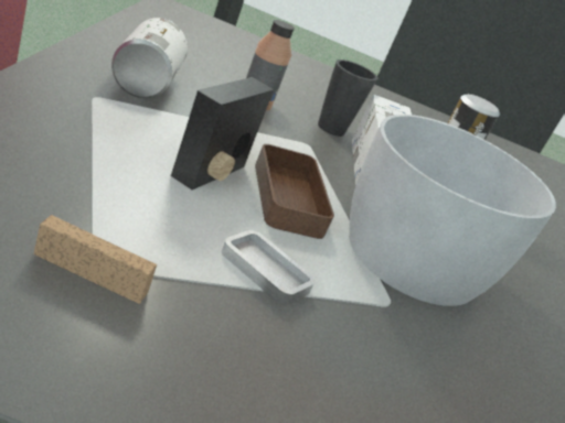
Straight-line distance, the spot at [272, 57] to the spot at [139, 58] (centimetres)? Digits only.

18.5

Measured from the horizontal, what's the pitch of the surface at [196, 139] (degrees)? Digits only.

90

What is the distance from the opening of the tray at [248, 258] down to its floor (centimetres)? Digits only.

0.8

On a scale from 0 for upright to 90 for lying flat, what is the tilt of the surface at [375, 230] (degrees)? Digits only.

11

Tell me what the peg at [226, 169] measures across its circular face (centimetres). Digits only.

2.8

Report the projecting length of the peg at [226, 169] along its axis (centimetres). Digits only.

1.3

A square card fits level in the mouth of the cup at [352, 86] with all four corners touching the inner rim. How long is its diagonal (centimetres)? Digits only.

5.4

